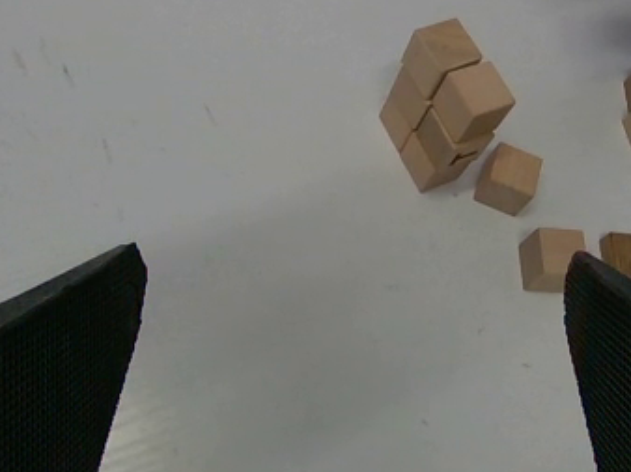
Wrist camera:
Where should a highlight box go to cover the cube at x=475, y=99, right or left?
Answer:
right
If a scanner read this picture from top to bottom, which of the cube at x=475, y=99 or the wood block at x=506, y=187 would get scanned last?
Answer:
the wood block
If a spotlight crossed the photo starting at the right edge, would it light the cube at x=475, y=99 before or after lighting the centre?
Answer:
before
